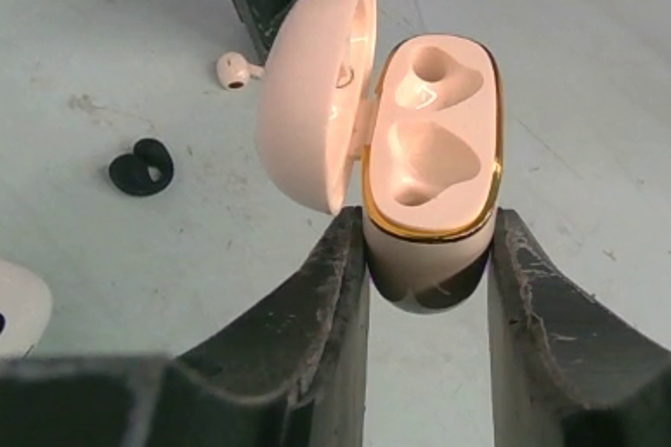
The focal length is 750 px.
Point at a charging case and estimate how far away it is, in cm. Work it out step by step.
Pixel: (415, 129)
Edge pixels: (267, 58), (493, 212)
Size in pixels = √((493 - 267)² + (212 - 58)²) = 273 px
Real size ≈ 4.2 cm
Depth = focal length · real size / size in pixels = 750 · 4.2 / 273 = 11.5 cm
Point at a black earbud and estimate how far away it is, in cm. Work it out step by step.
Pixel: (134, 167)
Edge pixels: (120, 187), (169, 152)
Size in pixels = √((169 - 120)² + (187 - 152)²) = 60 px
Real size ≈ 2.4 cm
Depth = focal length · real size / size in pixels = 750 · 2.4 / 60 = 30.0 cm
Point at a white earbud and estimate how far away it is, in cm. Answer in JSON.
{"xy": [236, 71], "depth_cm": 36.1}
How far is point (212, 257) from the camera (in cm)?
30.0
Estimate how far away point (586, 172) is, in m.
0.40
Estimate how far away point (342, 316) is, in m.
0.09
